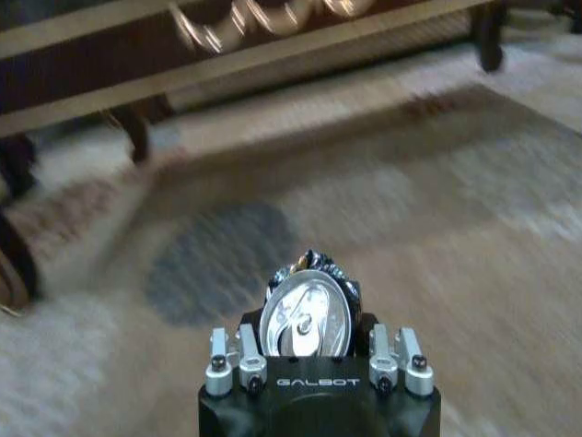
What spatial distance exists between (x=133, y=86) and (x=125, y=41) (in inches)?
2.08

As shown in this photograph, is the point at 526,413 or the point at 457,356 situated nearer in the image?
the point at 526,413

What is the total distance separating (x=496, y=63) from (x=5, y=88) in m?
1.613

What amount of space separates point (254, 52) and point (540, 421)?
1.797 feet

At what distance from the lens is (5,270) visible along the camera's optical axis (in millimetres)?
676

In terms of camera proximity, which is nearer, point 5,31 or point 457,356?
point 457,356

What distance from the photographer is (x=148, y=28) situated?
1.557 feet

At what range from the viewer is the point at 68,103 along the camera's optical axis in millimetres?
528

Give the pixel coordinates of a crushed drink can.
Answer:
(306,316)

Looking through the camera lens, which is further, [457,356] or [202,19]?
[202,19]

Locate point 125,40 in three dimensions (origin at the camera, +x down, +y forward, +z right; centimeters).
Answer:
(-21.5, 48.2, -26.5)

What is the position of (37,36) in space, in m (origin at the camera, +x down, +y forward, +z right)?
(-0.216, 0.480, -0.403)

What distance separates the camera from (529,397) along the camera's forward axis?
14.47 inches

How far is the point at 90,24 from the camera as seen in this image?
46.9 centimetres

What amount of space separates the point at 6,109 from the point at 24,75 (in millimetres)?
66

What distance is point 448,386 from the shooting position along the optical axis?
0.400 meters

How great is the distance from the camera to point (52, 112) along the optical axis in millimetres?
536

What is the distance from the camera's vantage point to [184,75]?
0.510m
